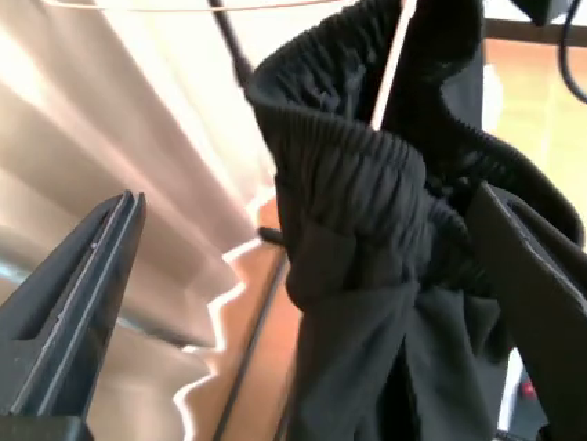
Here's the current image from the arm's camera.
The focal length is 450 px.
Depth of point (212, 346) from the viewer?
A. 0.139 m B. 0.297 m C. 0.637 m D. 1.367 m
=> D
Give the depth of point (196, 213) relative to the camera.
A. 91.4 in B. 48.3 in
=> B
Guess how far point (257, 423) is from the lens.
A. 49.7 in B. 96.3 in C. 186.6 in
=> A
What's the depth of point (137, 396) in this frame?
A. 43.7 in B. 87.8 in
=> A
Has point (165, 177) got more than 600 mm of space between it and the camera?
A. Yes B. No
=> A
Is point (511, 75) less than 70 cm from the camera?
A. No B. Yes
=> A
